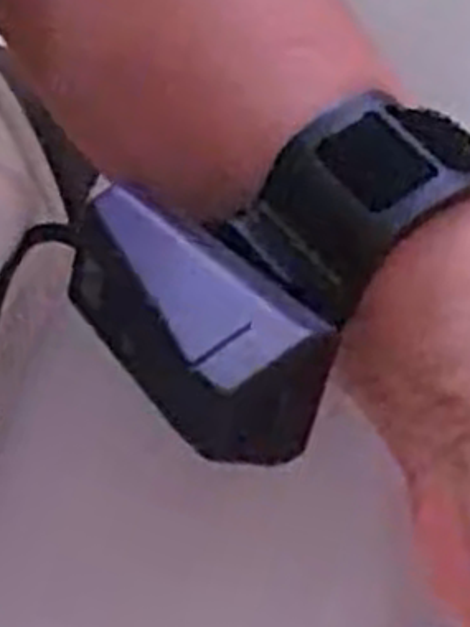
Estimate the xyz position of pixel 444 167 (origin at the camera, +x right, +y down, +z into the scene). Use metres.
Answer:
(0.046, -0.032, 0.268)

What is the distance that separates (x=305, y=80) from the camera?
287 millimetres

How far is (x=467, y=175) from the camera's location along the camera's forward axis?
10.65 inches

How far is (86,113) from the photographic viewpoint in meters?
0.303

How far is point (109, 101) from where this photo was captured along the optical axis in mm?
301

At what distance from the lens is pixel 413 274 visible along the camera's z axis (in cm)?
26.1

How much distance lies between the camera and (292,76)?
28.7cm

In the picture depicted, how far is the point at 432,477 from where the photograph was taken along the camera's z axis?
266 millimetres

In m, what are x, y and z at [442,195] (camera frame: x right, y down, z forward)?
(0.046, -0.026, 0.267)

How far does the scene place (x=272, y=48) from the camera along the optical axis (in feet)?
0.951

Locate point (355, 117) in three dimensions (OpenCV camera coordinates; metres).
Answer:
(0.028, -0.045, 0.278)

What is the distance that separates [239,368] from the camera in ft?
0.809
